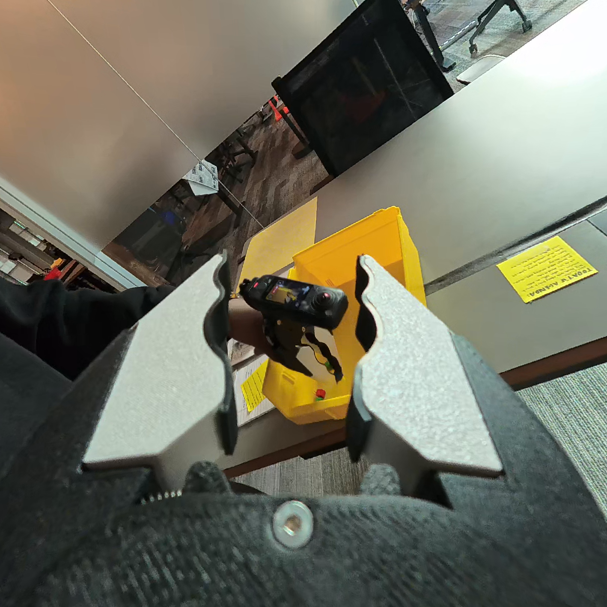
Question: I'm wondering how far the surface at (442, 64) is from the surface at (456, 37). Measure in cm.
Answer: 45.0 cm

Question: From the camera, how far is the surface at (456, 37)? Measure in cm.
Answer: That's 298.2 cm.

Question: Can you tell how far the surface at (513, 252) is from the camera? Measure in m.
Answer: I'd say 0.475 m.

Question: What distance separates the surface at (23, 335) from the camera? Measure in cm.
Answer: 39.4 cm from the camera.

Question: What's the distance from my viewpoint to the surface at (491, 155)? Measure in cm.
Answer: 62.1 cm from the camera.

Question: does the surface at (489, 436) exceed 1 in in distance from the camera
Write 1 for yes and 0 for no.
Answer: 1

